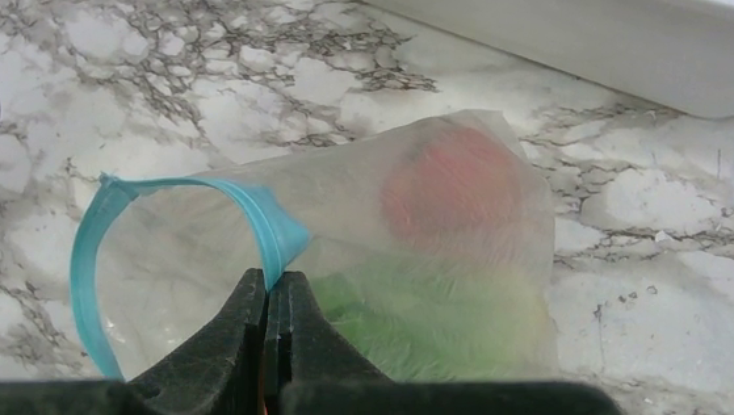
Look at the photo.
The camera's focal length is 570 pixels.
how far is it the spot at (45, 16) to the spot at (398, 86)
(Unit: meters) 0.400
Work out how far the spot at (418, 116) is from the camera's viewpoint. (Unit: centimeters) 45.7
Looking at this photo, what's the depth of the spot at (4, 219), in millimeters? 492
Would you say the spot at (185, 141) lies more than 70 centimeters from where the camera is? no
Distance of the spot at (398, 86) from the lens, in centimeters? 46.9
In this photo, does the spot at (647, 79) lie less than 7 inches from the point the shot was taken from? no
